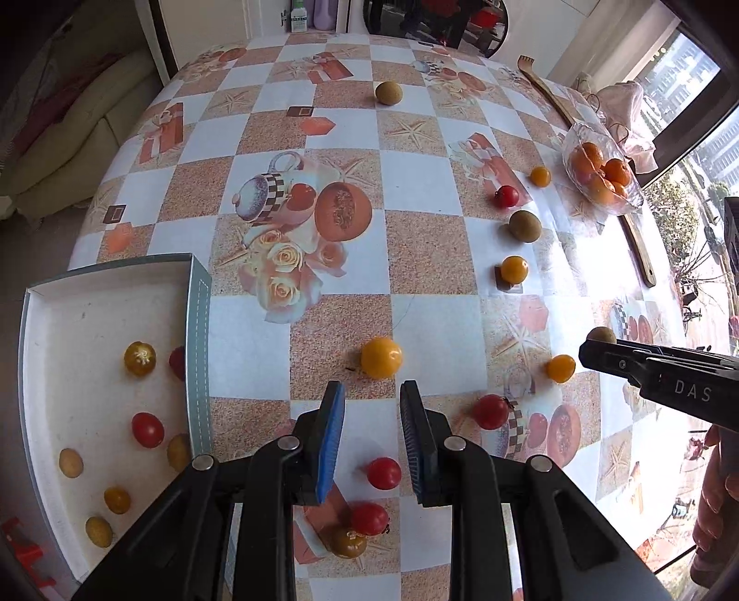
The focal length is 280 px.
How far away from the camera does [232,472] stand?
0.216ft

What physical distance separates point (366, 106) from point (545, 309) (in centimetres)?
25.6

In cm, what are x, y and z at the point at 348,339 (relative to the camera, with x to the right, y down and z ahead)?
(-1.4, 1.5, 17.7)

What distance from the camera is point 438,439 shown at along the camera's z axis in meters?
0.079

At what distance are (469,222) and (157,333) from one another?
24.7 centimetres

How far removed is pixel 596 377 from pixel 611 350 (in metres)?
0.088

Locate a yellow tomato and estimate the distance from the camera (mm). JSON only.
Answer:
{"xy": [381, 357], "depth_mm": 157}

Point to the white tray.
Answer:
[83,333]

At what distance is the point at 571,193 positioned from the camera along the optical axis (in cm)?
24.4

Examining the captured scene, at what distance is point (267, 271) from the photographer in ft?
0.589

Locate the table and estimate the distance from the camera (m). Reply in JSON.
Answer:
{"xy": [416, 259], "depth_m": 0.195}

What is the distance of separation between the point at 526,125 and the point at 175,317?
426 mm

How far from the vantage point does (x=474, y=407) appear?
0.174 metres

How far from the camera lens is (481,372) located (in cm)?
18.1

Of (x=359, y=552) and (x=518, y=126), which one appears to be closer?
(x=359, y=552)

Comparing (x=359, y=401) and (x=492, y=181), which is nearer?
(x=359, y=401)

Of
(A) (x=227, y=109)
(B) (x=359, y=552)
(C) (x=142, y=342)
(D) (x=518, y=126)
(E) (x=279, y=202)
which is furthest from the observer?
(D) (x=518, y=126)

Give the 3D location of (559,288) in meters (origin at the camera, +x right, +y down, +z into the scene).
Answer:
(0.161, -0.024, 0.207)

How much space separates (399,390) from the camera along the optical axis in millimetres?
172

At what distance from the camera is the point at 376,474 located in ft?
0.473
